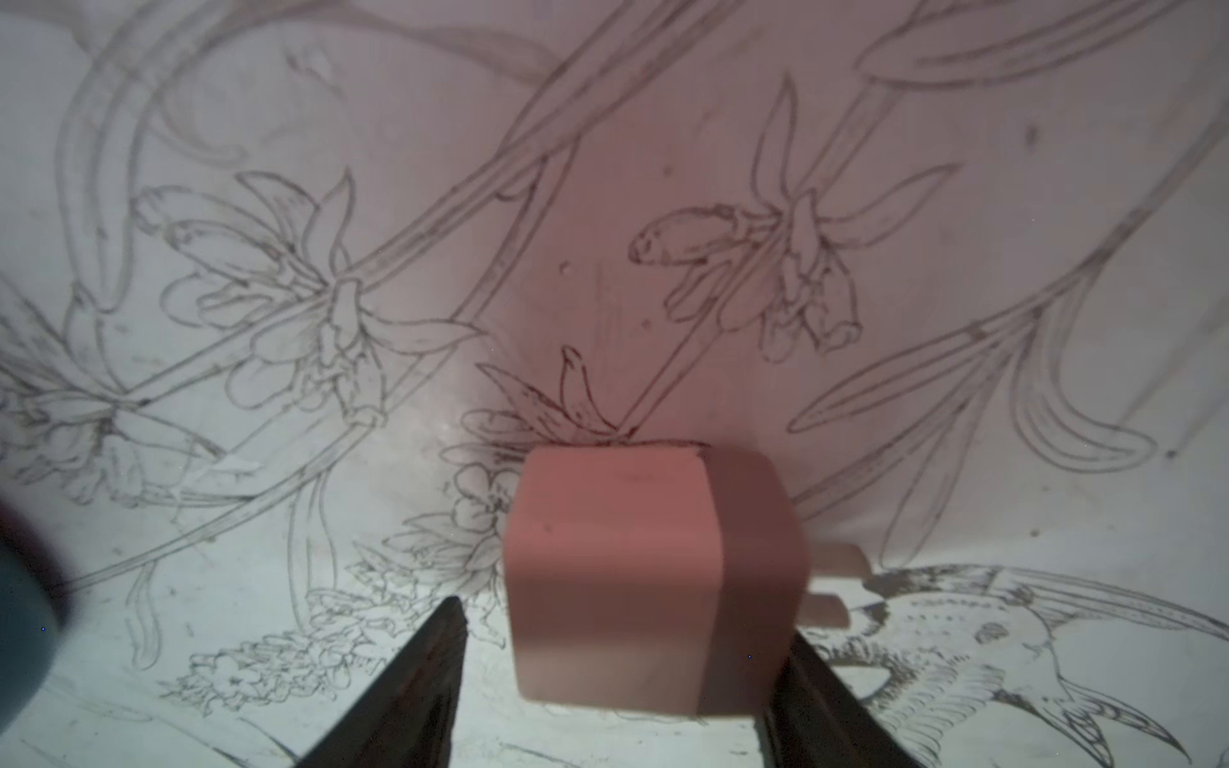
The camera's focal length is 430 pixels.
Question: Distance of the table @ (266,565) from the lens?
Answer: 10.1 centimetres

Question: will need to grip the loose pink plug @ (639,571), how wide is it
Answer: 4.4 centimetres

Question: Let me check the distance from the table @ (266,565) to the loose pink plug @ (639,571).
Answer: 9.3 centimetres

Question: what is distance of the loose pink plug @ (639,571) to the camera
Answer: 6.3 centimetres

